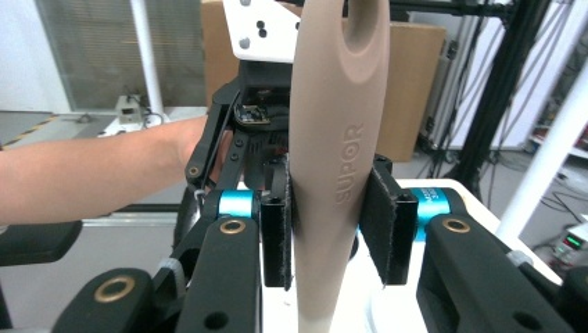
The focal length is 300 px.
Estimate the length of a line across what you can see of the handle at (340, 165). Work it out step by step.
True size ≈ 2.3 cm
Edges: (290, 162), (369, 168)
Size in pixels = sqrt((369 - 290)^2 + (168 - 162)^2) = 79 px
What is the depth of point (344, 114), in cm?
7.3
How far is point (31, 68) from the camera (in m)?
2.21
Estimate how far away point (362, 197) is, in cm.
9.6
